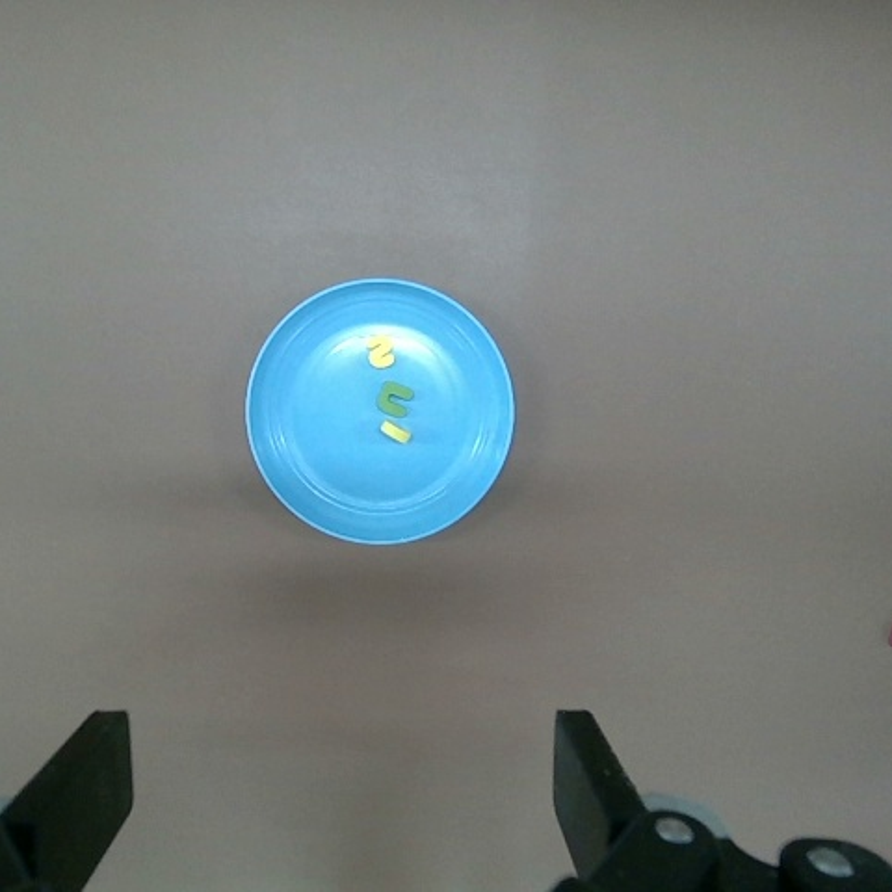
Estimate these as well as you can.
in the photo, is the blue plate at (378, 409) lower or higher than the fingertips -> higher
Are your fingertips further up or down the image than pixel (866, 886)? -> up
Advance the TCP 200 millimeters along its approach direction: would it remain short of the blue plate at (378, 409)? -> yes
